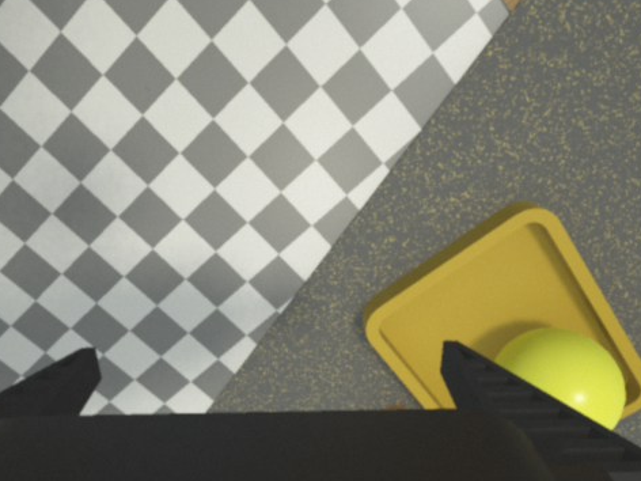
Q: left or right to line up w/ the tray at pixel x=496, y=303?
(A) right (B) left
A: A
Q: Is the gap between the fingertips and pixel x=131, y=83 smaller than 10 cm?
(A) Yes (B) No
A: B
Q: Robot, how far up or down in your own frame do you need to shift to line up with the ball at pixel x=568, y=371?
(A) up 5.7 cm (B) down 5.7 cm
A: B
Q: Could you work out how far sideways the hand must move to line up with the ball at pixel x=568, y=371?
(A) right 14.3 cm (B) left 14.3 cm
A: A
